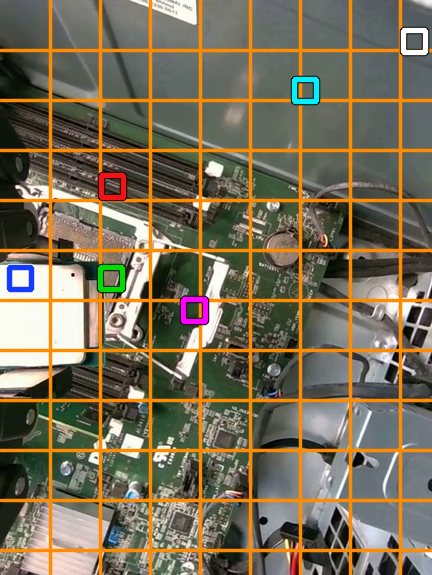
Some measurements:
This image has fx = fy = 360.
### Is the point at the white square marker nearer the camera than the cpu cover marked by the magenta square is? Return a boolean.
True

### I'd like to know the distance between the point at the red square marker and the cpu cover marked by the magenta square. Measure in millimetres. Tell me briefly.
Roughly 89 millimeters.

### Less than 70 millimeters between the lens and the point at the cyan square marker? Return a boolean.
False

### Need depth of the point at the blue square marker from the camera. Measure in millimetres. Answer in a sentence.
Its depth is about 126 millimeters.

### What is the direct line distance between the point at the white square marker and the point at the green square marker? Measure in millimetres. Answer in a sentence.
That's roughly 173 millimeters.

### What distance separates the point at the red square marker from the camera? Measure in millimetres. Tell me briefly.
212 millimeters or so.

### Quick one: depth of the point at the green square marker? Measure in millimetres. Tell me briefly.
Somewhere near 210 millimeters.

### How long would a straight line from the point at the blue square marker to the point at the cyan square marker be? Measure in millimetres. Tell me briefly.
Just about 122 millimeters.

